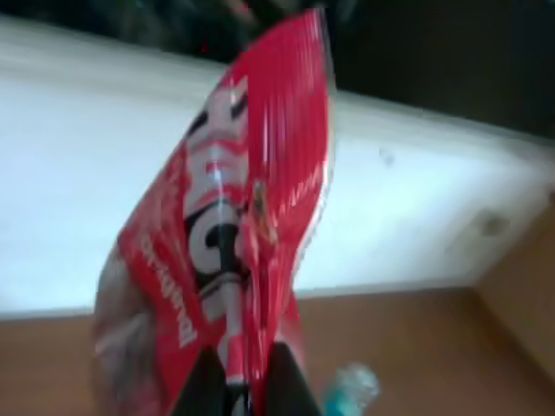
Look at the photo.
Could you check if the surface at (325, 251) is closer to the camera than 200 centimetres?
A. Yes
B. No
A

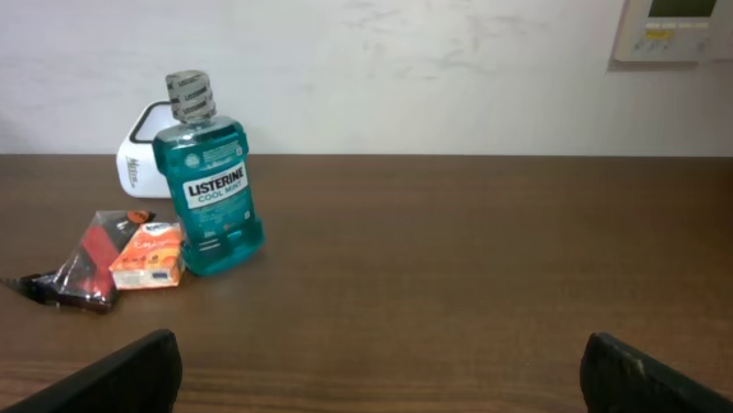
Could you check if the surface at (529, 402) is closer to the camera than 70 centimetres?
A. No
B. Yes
B

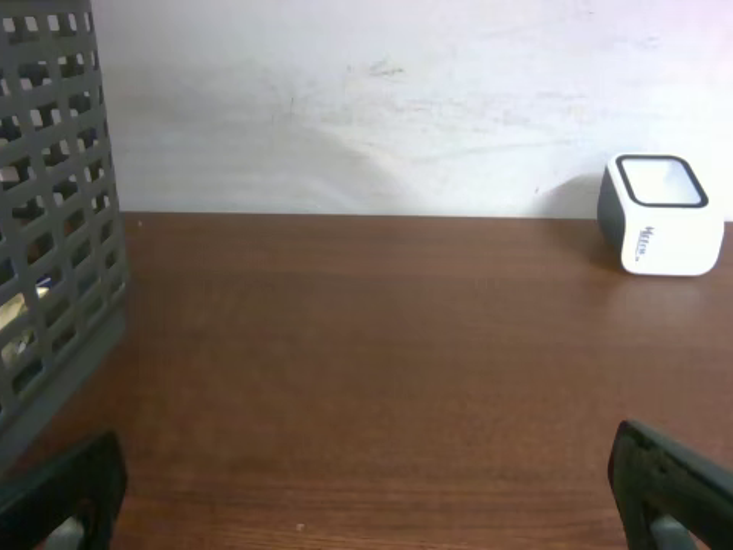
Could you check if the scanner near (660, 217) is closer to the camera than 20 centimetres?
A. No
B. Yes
A

